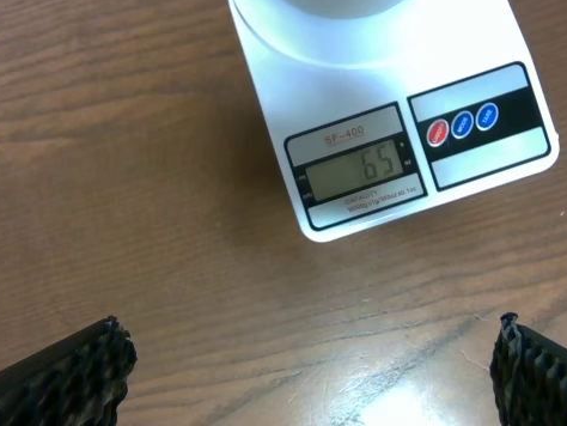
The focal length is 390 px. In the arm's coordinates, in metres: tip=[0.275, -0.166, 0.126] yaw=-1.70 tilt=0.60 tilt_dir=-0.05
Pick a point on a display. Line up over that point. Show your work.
Display: pixel (367, 166)
Going straight down, the gripper lands at: (323, 301)
Error right in the image ≈ 0.024 m
Error up in the image ≈ 0.076 m
Image right, in the arm's axes = (cos(yaw), sin(yaw)) = (cos(-1.70), sin(-1.70)) = (-0.129, -0.992)
Image up, in the arm's axes = (-sin(yaw), cos(yaw)) = (0.992, -0.129)
Move = error right * image right + error up * image up = 0.024 * (-0.129, -0.992) + 0.076 * (0.992, -0.129) = (0.072, -0.034) m
New position = tip + move = (0.275, -0.166) + (0.072, -0.034) = (0.347, -0.200) m
Distance to move = sqrt(0.072^2 + (-0.034)^2) = 0.080 m
Lined up before the move (within 0.02 m)? 0.080 >= 0.02, so no
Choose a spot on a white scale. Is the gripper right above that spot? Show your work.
White scale: pixel (397, 80)
Going straight down, the gripper lands at: (323, 301)
Error right in the image ≈ 0.040 m
Error up in the image ≈ 0.123 m
Image right, in the arm's axes = (cos(yaw), sin(yaw)) = (cos(-1.70), sin(-1.70)) = (-0.129, -0.992)
Image up, in the arm's axes = (-sin(yaw), cos(yaw)) = (0.992, -0.129)
Move = error right * image right + error up * image up = 0.040 * (-0.129, -0.992) + 0.123 * (0.992, -0.129) = (0.117, -0.056) m
New position = tip + move = (0.275, -0.166) + (0.117, -0.056) = (0.392, -0.222) m
Distance to move = sqrt(0.117^2 + (-0.056)^2) = 0.130 m
Lined up (within 0.02 m)? 0.130 >= 0.02, so no
